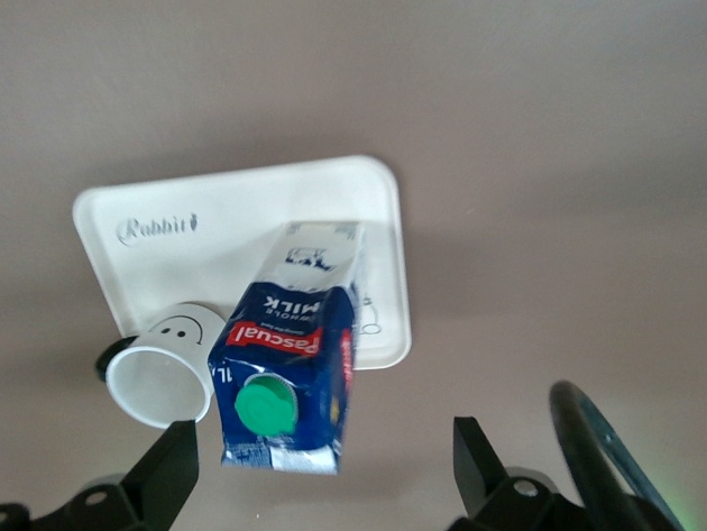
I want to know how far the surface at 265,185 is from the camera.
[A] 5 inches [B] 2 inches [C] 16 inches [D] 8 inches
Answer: [C] 16 inches
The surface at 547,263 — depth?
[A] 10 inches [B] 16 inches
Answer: [B] 16 inches
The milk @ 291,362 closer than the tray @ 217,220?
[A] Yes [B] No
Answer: [A] Yes
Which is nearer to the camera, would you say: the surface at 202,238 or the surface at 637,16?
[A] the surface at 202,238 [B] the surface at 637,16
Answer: [B] the surface at 637,16
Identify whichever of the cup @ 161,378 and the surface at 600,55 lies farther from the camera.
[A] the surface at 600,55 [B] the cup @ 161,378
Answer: [B] the cup @ 161,378
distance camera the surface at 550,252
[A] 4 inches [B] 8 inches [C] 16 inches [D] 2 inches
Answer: [C] 16 inches
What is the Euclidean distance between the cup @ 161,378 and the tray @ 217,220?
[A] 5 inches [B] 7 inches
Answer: [B] 7 inches
